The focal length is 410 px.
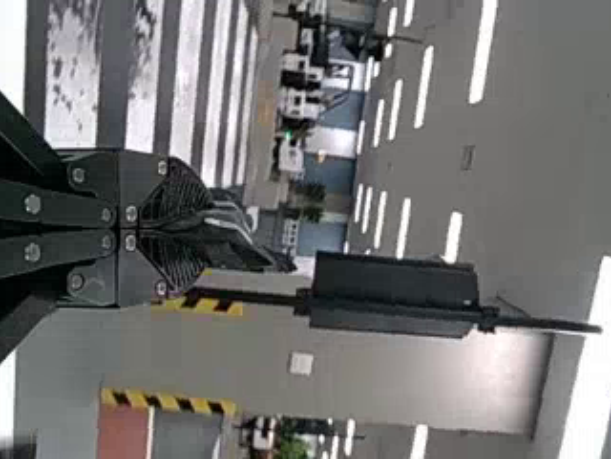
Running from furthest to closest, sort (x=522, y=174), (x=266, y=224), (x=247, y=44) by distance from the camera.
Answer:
(x=266, y=224) > (x=247, y=44) > (x=522, y=174)

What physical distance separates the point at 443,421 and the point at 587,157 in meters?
1.810

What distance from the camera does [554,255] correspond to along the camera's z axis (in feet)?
8.148

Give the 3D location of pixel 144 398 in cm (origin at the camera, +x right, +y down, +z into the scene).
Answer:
(-94.1, 99.7, 252.2)

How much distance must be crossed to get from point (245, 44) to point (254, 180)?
220.5 cm

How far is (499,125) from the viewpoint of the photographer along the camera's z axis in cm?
348.2

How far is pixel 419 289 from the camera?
1707 millimetres

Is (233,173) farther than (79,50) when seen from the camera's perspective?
Yes

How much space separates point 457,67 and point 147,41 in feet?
11.797

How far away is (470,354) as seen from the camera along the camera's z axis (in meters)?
2.415

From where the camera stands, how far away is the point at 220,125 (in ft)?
14.893

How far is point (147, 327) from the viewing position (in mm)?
2414

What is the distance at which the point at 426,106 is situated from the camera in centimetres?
592.3

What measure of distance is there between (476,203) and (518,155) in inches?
30.65

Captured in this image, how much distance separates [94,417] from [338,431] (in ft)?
25.472

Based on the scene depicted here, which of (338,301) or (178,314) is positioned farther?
(178,314)

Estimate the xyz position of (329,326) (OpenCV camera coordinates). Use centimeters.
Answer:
(10.7, 41.2, 176.5)

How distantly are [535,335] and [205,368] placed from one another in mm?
1987

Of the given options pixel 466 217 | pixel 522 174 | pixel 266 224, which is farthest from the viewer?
pixel 266 224

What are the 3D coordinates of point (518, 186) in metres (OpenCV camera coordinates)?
(1.647, -0.333, 3.048)

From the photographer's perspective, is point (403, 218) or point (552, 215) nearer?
point (552, 215)

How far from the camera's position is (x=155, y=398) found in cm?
252.5

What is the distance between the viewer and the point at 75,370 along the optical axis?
2239mm
